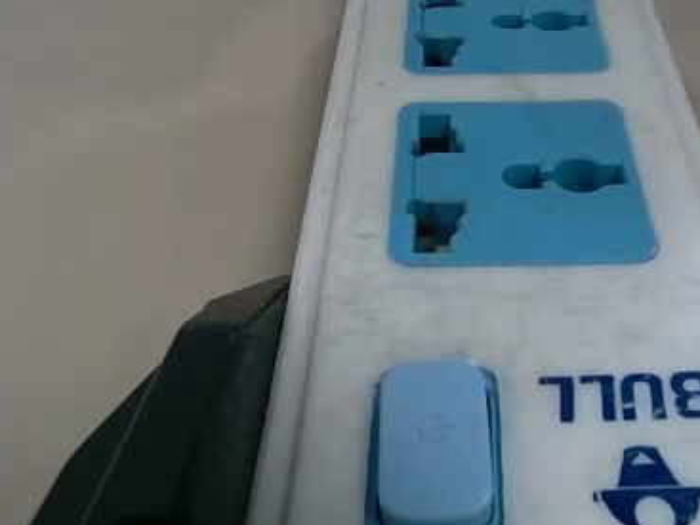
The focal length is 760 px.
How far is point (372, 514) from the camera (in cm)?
6.9
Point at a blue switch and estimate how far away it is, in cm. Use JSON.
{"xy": [433, 453], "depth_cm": 7.0}
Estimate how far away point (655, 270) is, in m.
0.088
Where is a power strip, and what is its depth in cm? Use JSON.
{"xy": [540, 462], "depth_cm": 7.2}
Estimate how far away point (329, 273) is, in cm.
8.9
